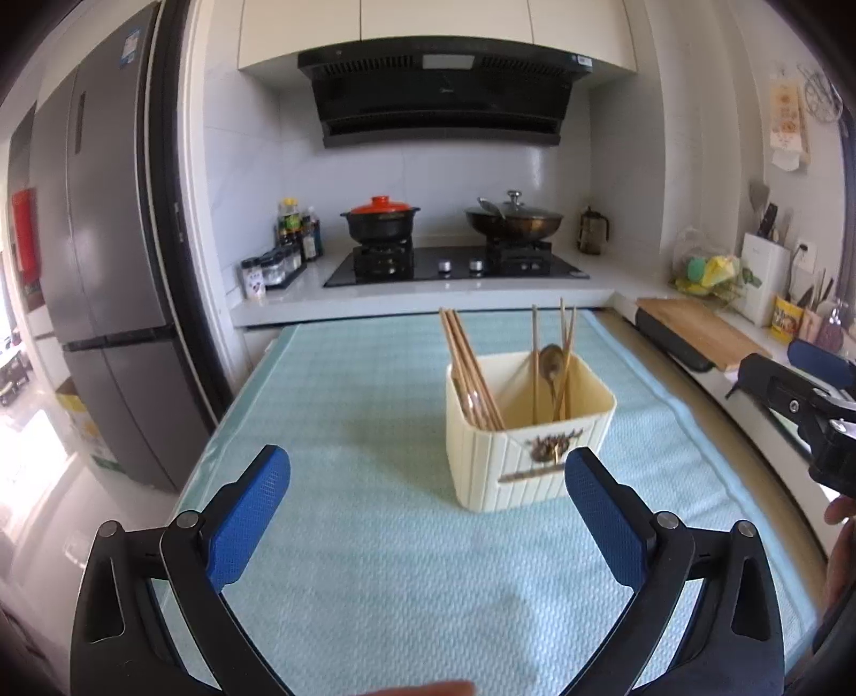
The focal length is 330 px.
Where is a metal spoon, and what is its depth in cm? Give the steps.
Location: (551, 358)
Edges: (551, 343), (551, 398)
Apparent span = 398 − 343 = 55 px
Real span ≈ 6.6 cm
Distance = focal length × real span ÷ apparent span = 330 × 6.6 ÷ 55 = 39.6 cm
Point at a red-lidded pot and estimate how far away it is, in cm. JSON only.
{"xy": [384, 221], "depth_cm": 91.0}
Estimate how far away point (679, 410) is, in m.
0.425
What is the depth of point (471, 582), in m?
0.258
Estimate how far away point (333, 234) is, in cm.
122.5
